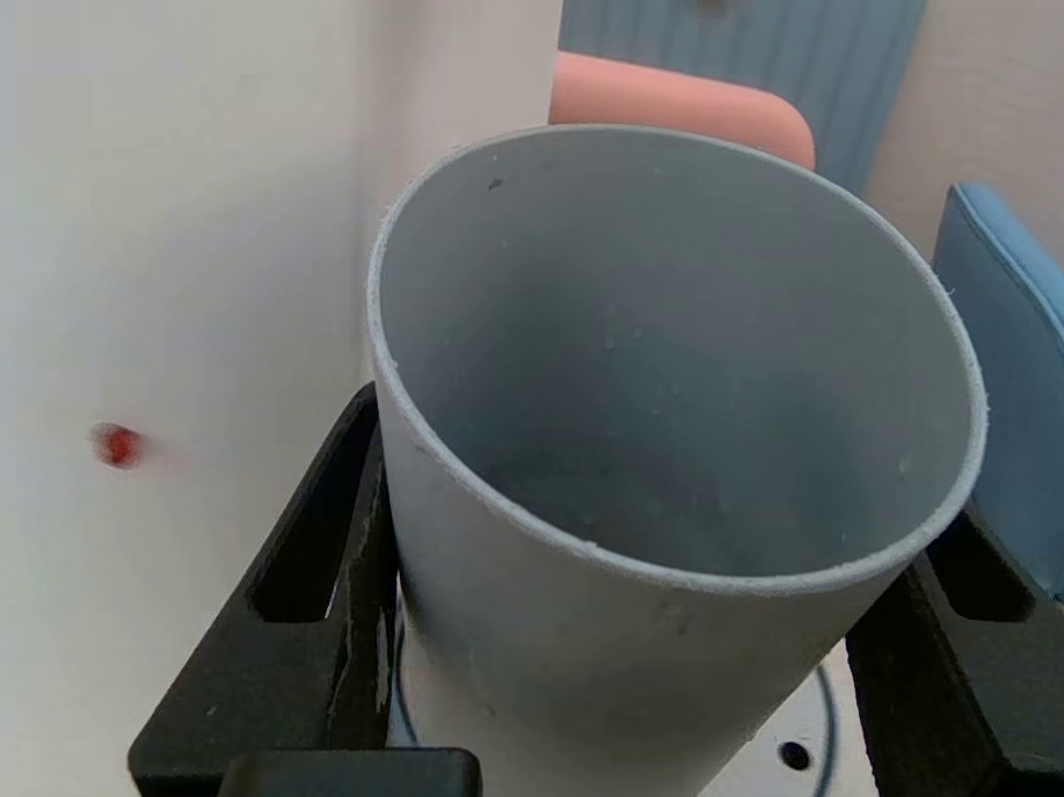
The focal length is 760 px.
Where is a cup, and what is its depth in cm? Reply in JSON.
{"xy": [682, 386], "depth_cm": 15.2}
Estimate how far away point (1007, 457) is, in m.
0.680
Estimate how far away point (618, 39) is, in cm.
125.5
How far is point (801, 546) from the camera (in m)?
0.136
